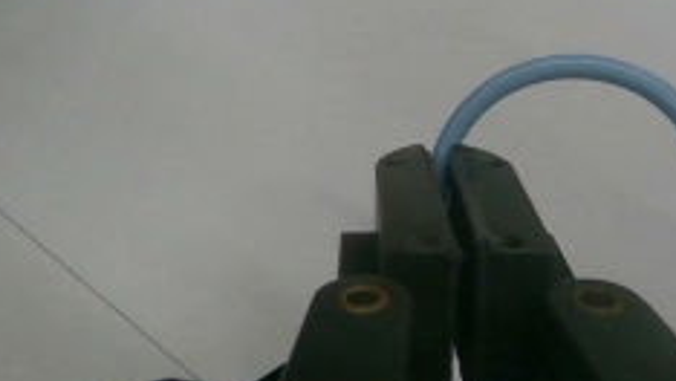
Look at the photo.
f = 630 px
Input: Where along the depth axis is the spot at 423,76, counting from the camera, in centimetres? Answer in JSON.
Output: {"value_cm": 20.2}
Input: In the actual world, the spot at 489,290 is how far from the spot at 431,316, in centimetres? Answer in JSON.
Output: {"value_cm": 0.8}
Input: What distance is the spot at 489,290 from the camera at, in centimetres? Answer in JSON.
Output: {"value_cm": 7.4}
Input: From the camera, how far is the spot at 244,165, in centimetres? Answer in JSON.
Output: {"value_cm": 19.4}
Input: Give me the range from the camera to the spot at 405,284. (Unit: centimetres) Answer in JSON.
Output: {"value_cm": 7.4}
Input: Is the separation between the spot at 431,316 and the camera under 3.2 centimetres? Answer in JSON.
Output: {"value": false}
